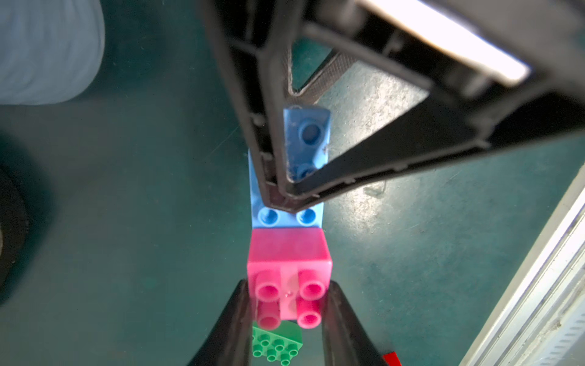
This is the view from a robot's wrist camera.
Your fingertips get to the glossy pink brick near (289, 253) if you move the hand 0.00 meters to the left, 0.03 meters up and 0.00 meters back.
